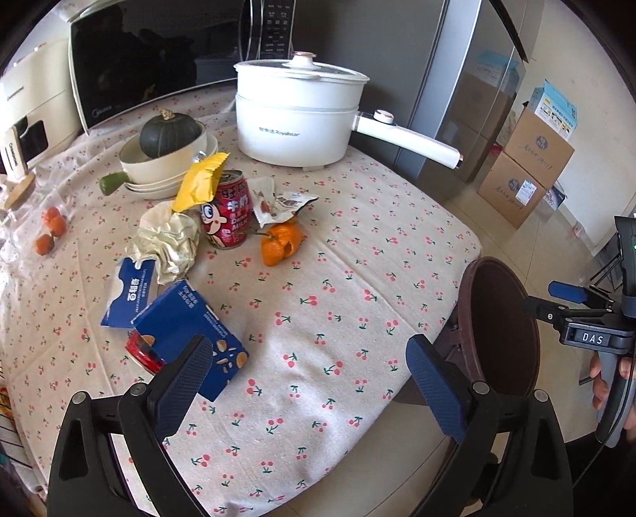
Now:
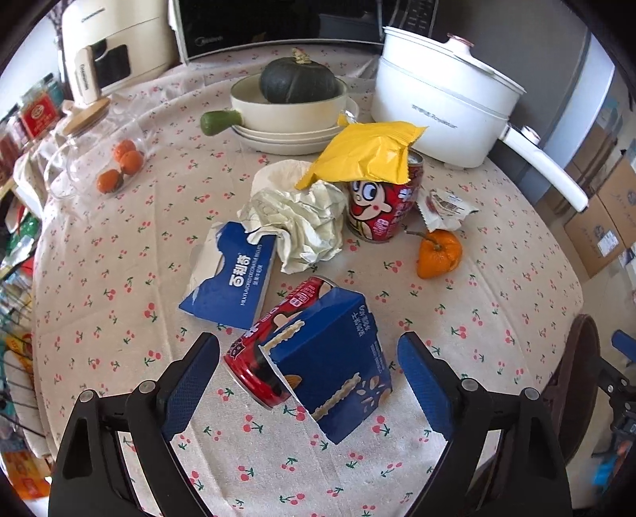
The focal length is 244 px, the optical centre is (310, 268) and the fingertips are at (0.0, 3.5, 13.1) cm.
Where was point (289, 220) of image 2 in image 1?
[157, 247]
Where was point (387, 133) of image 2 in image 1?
[205, 166]
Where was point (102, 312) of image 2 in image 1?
[54, 345]
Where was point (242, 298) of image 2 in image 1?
[136, 307]
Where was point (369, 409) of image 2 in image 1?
[229, 370]
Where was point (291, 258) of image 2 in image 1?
[164, 273]
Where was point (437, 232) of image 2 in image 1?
[272, 227]
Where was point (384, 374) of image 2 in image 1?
[230, 338]
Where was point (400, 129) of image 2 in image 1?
[215, 160]
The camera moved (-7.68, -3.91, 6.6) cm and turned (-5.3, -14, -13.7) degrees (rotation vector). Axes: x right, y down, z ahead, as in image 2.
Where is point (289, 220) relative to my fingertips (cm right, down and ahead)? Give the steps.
Match in image 1: (157, 247)
Lens distortion: too large to triangulate
Depth ≈ 18.2 cm
Right of the camera = (x − centre x) × depth / focal length = (289 − 310) × 18.2 / 244 = -1.6 cm
Down from the camera = (y − centre y) × depth / focal length = (220 − 268) × 18.2 / 244 = -3.6 cm
Offset = (right, down, depth) − fingertips = (-1.6, -3.6, 18.2) − (0.0, 3.5, 13.1) = (-1.6, -7.1, 5.1) cm
Between the fingers? no
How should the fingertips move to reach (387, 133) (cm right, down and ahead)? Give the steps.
Match in image 1: (205, 166)
Lens distortion: too large to triangulate
Depth ≈ 14.6 cm
Right of the camera ≈ 5.3 cm
Down from the camera ≈ -9.4 cm
Offset = (right, down, depth) − fingertips = (5.3, -9.4, 14.6) − (0.0, 3.5, 13.1) = (5.3, -12.9, 1.5) cm
Between the fingers? no
